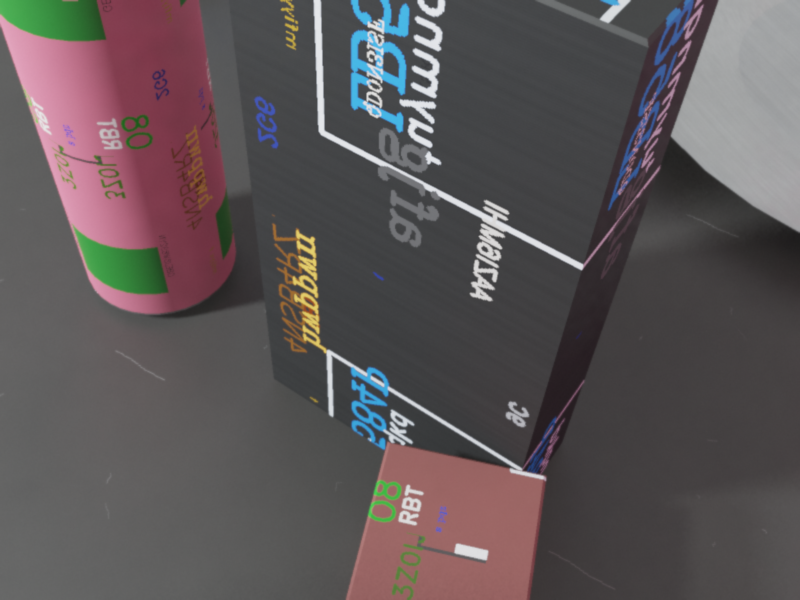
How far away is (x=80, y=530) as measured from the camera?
0.276m

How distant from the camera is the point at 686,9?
0.504 feet

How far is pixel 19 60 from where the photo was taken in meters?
0.247

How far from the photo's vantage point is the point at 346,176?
0.213 meters

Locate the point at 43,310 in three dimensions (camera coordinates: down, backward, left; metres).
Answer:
(0.004, -0.326, 0.126)

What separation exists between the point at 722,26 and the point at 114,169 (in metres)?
0.304

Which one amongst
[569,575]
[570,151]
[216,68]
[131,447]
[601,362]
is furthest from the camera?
[216,68]

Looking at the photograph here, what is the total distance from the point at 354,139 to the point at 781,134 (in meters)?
0.261

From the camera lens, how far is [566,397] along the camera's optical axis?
0.844 feet

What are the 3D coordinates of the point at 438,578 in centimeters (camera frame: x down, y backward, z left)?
(7.0, -23.1, -1.0)

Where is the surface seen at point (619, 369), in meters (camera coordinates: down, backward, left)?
(0.024, -0.320, -0.076)

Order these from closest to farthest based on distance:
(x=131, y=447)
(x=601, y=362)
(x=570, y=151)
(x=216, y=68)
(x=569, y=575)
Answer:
(x=570, y=151), (x=569, y=575), (x=131, y=447), (x=601, y=362), (x=216, y=68)

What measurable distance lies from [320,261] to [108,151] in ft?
0.235

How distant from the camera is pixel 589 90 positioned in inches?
6.16

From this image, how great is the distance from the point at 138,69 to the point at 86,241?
0.252 ft

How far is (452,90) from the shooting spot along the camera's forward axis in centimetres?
17.6

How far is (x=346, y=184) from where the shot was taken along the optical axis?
21.5cm

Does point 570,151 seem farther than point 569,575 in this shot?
No

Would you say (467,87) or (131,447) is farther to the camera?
(131,447)

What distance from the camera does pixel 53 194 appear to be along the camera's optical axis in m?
0.361

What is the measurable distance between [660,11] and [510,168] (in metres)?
0.042

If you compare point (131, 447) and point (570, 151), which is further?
point (131, 447)

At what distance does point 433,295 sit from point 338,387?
0.074 meters
